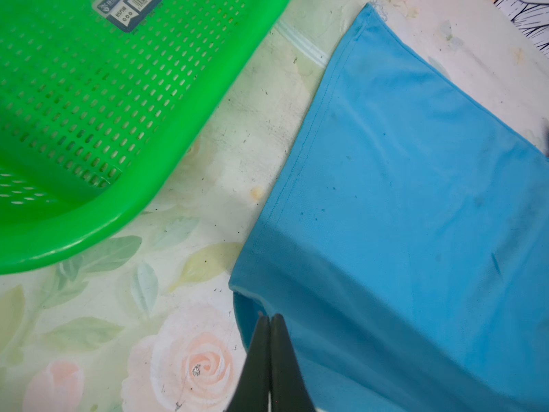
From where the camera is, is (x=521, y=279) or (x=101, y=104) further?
(x=521, y=279)

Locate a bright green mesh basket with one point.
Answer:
(93, 221)

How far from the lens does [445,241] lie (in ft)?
0.88

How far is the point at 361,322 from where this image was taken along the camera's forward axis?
0.23 m

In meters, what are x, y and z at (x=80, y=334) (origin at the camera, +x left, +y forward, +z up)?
(0.139, 0.166, -0.086)

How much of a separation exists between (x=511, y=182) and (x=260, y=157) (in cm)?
34.4

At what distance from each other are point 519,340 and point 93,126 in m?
0.48

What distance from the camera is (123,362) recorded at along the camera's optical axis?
0.17 metres

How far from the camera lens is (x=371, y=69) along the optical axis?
0.901 feet

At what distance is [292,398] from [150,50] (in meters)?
0.25

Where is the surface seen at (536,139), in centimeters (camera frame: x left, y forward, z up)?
(-39.9, 35.5, 9.4)

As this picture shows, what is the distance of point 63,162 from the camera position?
0.17 metres

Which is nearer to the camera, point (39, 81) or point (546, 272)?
point (39, 81)

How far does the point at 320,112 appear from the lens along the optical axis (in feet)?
0.80

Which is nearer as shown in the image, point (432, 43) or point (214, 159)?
point (214, 159)

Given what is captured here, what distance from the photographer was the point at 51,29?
0.18 meters

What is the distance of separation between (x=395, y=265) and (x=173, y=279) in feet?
0.71

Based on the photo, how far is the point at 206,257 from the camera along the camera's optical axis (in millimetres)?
196
